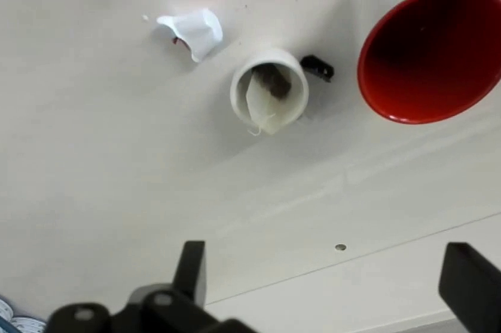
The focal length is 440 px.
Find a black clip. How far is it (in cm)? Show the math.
Location: (317, 67)
Opposite edges: (302, 58), (333, 76)
Apparent size = sqrt((333 - 302)**2 + (76 - 58)**2) = 36 px
Actual size ~ 3.2 cm
Distance = focal length * actual size / apparent size = 440 * 3.2 / 36 = 39.1 cm
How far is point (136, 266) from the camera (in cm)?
62.0
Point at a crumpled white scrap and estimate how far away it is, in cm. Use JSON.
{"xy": [198, 31], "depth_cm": 34.4}
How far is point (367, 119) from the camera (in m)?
0.421
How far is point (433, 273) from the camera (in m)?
0.517
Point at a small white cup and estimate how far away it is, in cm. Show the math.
Location: (299, 98)
Opposite edges: (235, 113), (303, 70)
Apparent size = sqrt((303 - 235)**2 + (113 - 70)**2) = 80 px
Actual size ~ 6.3 cm
Distance = focal length * actual size / apparent size = 440 * 6.3 / 80 = 34.6 cm
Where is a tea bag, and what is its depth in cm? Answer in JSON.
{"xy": [263, 107], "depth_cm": 36.5}
